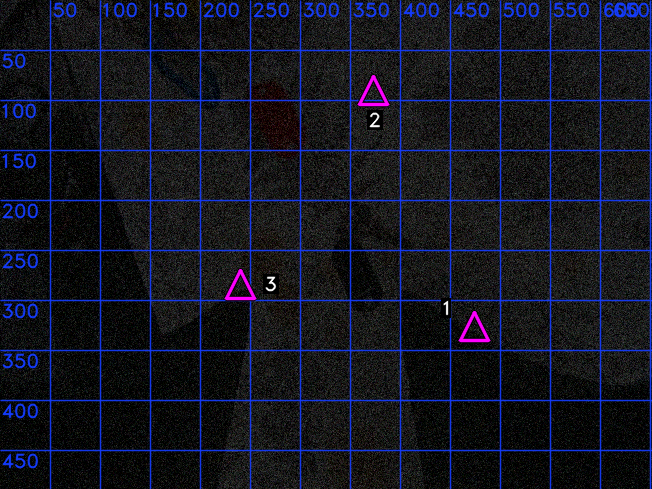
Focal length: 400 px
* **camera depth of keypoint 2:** 26.7 cm
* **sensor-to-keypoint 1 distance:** 21.6 cm
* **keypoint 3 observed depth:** 29.4 cm
